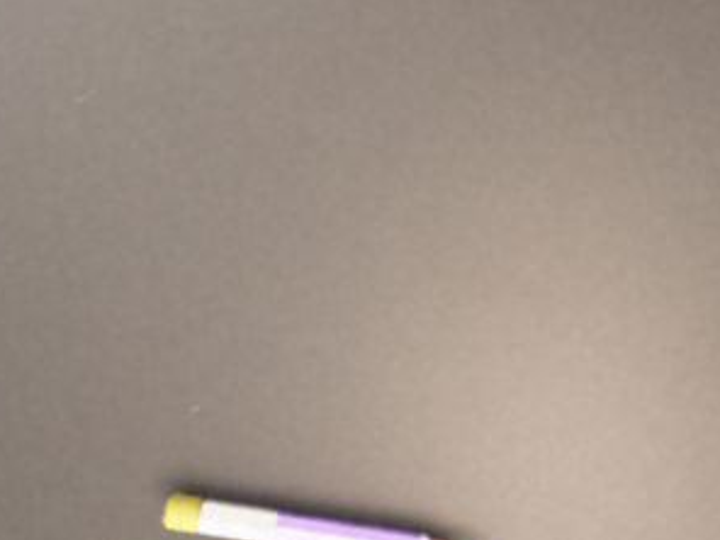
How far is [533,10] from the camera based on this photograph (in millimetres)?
177

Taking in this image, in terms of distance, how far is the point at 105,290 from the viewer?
220mm

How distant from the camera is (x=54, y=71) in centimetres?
19.4

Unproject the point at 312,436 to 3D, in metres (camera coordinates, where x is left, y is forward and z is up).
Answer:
(0.013, 0.236, -0.047)

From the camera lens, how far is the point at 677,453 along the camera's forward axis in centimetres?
22.8

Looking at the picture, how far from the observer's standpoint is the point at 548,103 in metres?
0.18

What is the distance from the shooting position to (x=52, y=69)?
0.19 meters

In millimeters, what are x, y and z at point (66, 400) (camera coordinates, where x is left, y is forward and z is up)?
(78, 237, -36)

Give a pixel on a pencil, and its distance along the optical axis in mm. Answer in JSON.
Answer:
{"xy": [312, 533], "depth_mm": 243}

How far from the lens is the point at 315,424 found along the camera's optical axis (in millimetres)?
234

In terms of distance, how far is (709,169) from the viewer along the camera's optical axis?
7.41 inches
